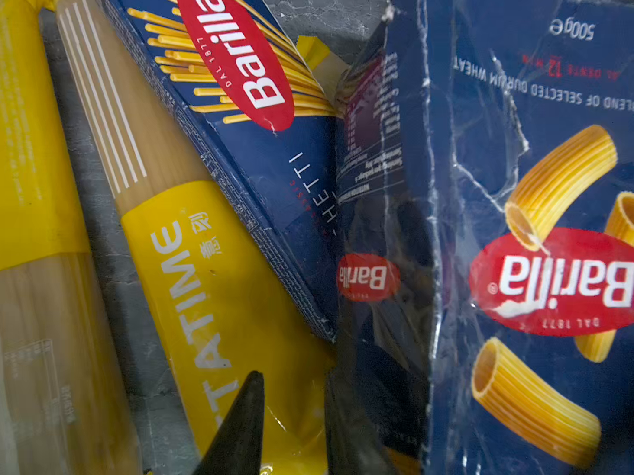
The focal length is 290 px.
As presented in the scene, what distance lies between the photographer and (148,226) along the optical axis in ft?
0.449

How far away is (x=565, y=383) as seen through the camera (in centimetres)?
10.0

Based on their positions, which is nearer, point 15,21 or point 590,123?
point 590,123

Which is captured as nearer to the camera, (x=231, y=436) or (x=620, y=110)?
(x=231, y=436)

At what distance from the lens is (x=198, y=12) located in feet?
0.424

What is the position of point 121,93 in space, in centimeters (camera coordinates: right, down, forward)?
(-10.4, -7.2, 14.4)

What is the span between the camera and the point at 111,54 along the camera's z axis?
146 mm

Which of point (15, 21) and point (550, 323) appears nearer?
point (550, 323)

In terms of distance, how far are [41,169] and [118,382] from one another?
4.09 inches

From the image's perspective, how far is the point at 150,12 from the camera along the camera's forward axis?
0.411 ft

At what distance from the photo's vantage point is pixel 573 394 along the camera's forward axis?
0.101 m

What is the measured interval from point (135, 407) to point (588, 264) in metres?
0.201

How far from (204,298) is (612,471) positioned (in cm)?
15.5

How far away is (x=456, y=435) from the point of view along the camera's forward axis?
0.294ft

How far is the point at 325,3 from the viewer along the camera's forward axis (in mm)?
231

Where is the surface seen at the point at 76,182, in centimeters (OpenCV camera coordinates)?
(-14.0, -3.0, 15.6)

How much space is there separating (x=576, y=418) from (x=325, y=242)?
10.2 cm

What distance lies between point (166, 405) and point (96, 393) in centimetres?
3.6

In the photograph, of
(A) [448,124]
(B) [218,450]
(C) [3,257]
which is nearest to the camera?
(B) [218,450]

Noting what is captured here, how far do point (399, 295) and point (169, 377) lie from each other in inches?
5.11

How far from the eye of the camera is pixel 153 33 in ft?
0.413

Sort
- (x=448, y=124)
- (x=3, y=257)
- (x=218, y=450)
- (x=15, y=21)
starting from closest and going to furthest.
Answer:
1. (x=218, y=450)
2. (x=448, y=124)
3. (x=3, y=257)
4. (x=15, y=21)

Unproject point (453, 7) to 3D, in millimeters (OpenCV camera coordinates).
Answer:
(46, -73, 99)
